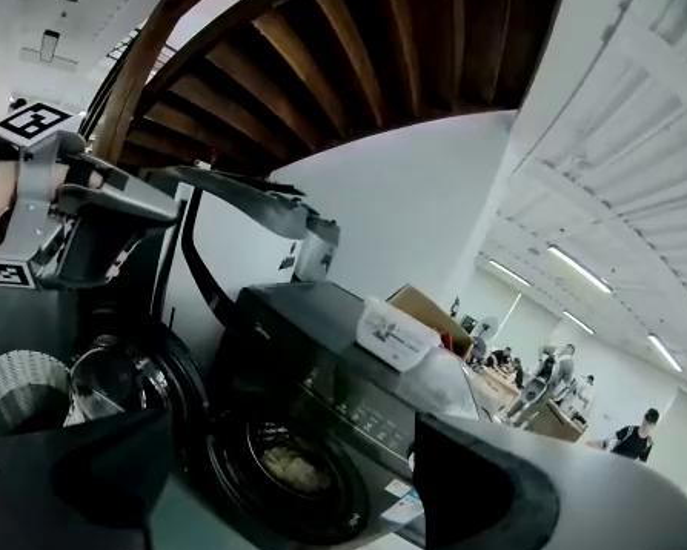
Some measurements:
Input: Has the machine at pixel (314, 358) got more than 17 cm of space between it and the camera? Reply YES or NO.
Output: YES
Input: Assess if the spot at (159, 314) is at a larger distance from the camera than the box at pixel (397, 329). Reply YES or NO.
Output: YES
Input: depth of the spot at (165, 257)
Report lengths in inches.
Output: Depth: 26.1 in.
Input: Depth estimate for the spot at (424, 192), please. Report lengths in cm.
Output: It's about 172.6 cm away.
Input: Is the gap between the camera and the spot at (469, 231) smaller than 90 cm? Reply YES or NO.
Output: NO
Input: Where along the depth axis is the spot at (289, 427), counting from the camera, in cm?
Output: Depth: 41.7 cm.
